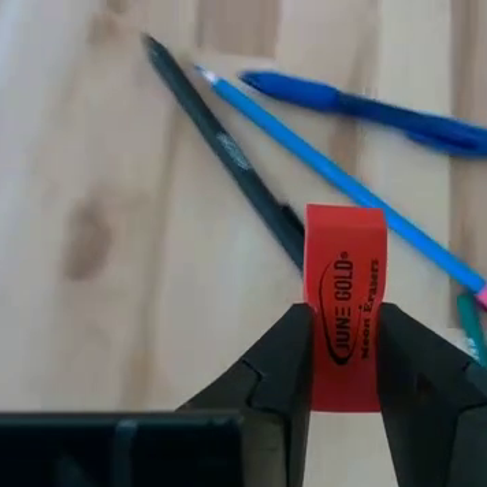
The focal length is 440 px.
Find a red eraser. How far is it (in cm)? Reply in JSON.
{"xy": [344, 308], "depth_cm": 9.6}
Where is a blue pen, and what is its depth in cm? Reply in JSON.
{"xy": [386, 116], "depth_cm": 20.6}
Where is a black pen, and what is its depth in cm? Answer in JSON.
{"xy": [230, 151], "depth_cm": 19.6}
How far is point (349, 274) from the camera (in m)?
0.10
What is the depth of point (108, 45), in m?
0.21
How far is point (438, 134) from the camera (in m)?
0.20
